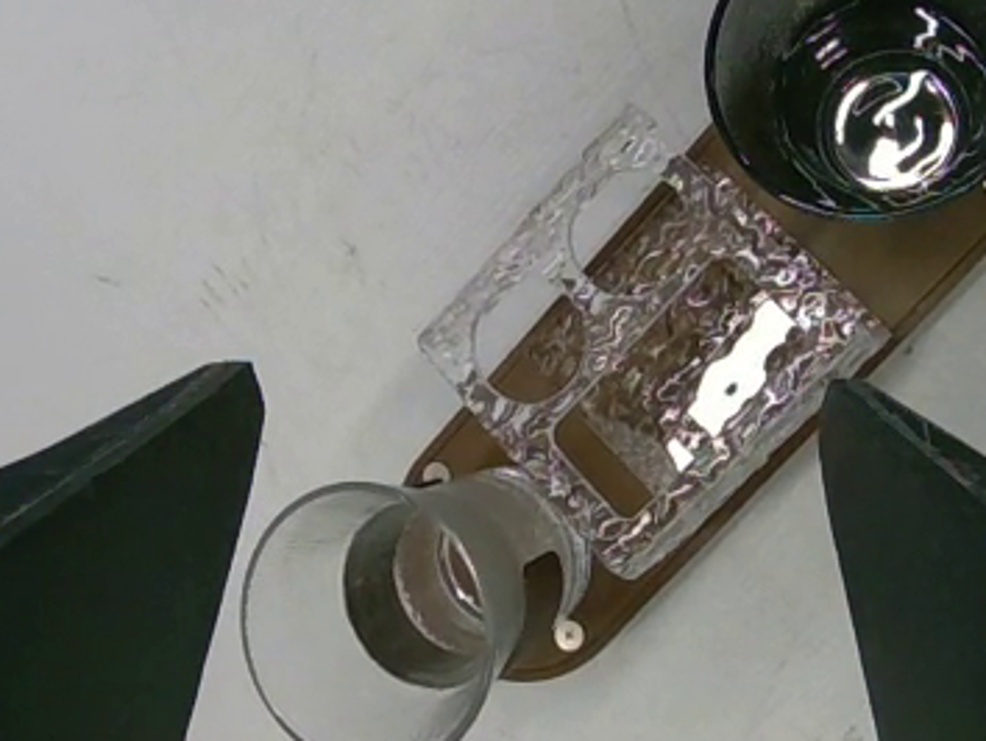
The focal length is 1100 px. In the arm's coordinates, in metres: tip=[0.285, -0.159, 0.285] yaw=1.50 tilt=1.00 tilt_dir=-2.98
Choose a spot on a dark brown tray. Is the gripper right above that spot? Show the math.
Dark brown tray: at (901, 266)
Spot straight below the gripper: (761, 378)
Error right in the picture ≈ 0.033 m
Error up in the picture ≈ 0.036 m
Picture right, in the arm's axes = (cos(yaw), sin(yaw)) = (cos(1.50), sin(1.50)) = (0.071, 0.997)
Picture up, in the arm's axes = (-sin(yaw), cos(yaw)) = (-0.997, 0.071)
Move = error right * picture right + error up * picture up = 0.033 * (0.071, 0.997) + 0.036 * (-0.997, 0.071) = (-0.034, 0.035) m
Target = tip + move = (0.285, -0.159) + (-0.034, 0.035) = (0.251, -0.124) m
Length of the move = sqrt((-0.034)^2 + 0.035^2) = 0.049 m
Lined up (within 0.02 m)? 0.049 >= 0.02, so no
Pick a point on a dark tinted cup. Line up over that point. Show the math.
Dark tinted cup: at (875, 43)
Spot straight below the gripper: (761, 378)
Error right in the picture ≈ 0.030 m
Error up in the picture ≈ 0.098 m
Picture right, in the arm's axes = (cos(yaw), sin(yaw)) = (cos(1.50), sin(1.50)) = (0.071, 0.997)
Picture up, in the arm's axes = (-sin(yaw), cos(yaw)) = (-0.997, 0.071)
Move = error right * picture right + error up * picture up = 0.030 * (0.071, 0.997) + 0.098 * (-0.997, 0.071) = (-0.096, 0.037) m
Target = tip + move = (0.285, -0.159) + (-0.096, 0.037) = (0.189, -0.122) m
Length of the move = sqrt((-0.096)^2 + 0.037^2) = 0.103 m
Lined up already (within 0.02 m)? 0.103 >= 0.02, so no
